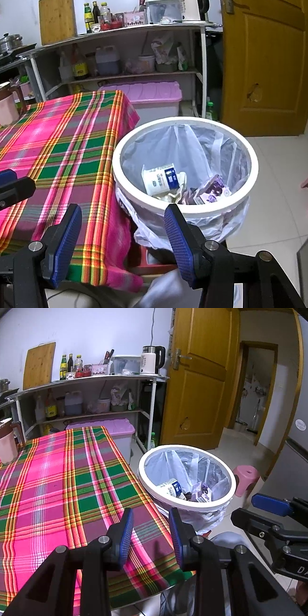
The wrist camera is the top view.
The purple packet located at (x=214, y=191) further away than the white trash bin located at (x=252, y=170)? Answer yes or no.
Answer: yes
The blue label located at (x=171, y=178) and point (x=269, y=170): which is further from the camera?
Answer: point (x=269, y=170)
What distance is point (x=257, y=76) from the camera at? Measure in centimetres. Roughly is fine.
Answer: 99
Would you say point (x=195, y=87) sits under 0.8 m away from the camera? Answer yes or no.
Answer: no
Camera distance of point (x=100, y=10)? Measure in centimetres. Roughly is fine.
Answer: 101
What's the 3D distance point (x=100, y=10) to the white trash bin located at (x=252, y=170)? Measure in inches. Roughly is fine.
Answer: 53
